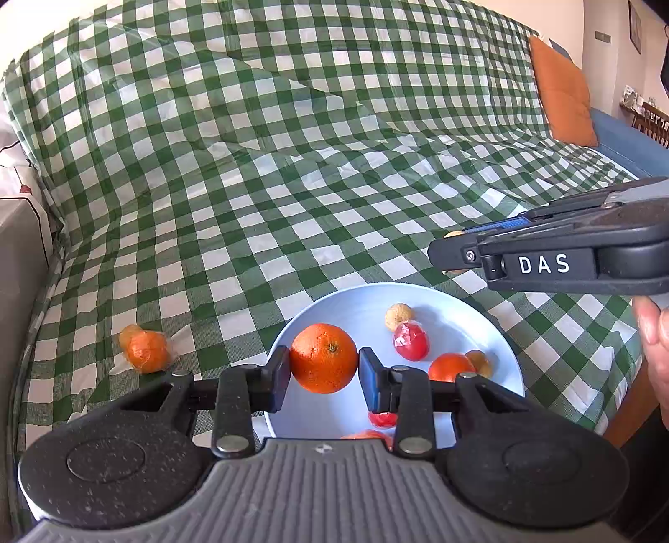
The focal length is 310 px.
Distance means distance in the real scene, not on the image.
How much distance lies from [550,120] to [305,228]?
40.07 inches

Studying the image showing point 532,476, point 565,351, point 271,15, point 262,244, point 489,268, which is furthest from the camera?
point 271,15

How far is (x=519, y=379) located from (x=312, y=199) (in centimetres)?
36.8

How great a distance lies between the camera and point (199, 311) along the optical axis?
0.298 metres

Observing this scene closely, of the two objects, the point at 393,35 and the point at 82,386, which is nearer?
the point at 82,386

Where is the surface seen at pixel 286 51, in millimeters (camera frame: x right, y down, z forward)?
(-75, -428, 470)

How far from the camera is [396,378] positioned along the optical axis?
10.0 cm

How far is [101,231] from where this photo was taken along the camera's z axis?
41.1cm

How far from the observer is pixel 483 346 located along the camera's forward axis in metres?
0.236

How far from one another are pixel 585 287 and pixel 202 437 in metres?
0.240

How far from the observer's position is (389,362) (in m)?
0.244

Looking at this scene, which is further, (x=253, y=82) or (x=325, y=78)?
(x=325, y=78)

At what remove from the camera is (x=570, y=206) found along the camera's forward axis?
0.433ft

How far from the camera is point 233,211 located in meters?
0.435

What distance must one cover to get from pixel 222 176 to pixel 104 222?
225 millimetres

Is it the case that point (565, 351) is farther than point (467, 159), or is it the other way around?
point (467, 159)

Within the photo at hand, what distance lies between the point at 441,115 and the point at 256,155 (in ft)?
1.510

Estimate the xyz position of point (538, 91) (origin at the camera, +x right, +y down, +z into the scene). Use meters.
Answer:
(0.735, -0.648, 0.741)

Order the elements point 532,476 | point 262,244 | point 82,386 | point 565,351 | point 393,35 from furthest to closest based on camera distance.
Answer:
point 393,35 > point 262,244 > point 565,351 > point 82,386 > point 532,476

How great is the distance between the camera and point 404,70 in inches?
22.51

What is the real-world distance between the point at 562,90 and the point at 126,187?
1.341 meters

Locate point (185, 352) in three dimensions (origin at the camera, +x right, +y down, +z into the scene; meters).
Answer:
(-0.130, 0.068, 0.260)

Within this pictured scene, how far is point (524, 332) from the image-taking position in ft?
0.859
